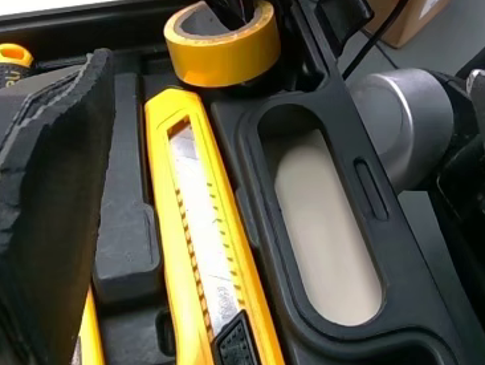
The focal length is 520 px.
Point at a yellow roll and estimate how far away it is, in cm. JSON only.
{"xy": [214, 56], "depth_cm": 22.4}
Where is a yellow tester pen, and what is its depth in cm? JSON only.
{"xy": [228, 348], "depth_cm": 16.2}
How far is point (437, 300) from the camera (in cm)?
17.7
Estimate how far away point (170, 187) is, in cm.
19.9
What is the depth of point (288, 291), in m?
0.178
